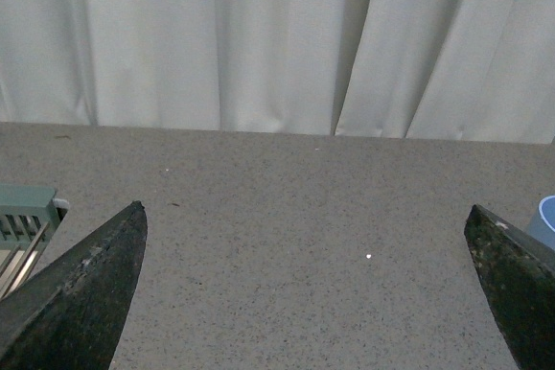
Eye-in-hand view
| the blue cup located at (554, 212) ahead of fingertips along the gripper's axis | 226 mm |
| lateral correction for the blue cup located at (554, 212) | Right |
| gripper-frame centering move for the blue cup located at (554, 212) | Right by 287 mm / down by 189 mm |
